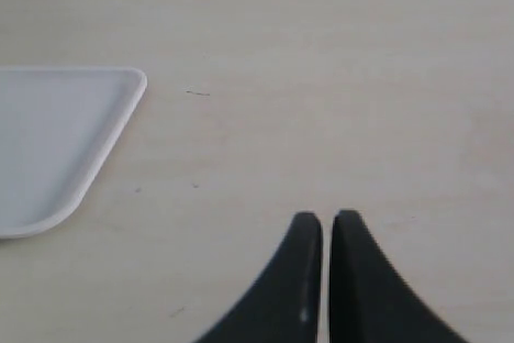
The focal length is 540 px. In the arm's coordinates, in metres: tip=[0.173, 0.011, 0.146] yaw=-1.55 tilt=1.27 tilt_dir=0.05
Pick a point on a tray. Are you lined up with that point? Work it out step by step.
Tray: pixel (47, 141)
Where the gripper would land if it went straight down: below the image
Gap right in the image ≈ -0.232 m
Gap up in the image ≈ 0.247 m
Image right, in the arm's axes = (cos(yaw), sin(yaw)) = (cos(-1.55), sin(-1.55)) = (0.021, -1.000)
Image up, in the arm's axes = (-sin(yaw), cos(yaw)) = (1.000, 0.021)
Move = gap right × image right + gap up × image up = -0.232 × (0.021, -1.000) + 0.247 × (1.000, 0.021) = (0.242, 0.237) m
Goal = tip + move = (0.173, 0.011) + (0.242, 0.237) = (0.415, 0.248) m
Distance to move = √(0.242² + 0.237²) = 0.339 m
Lined up (within 0.02 m)? 0.339 ≥ 0.02, so no
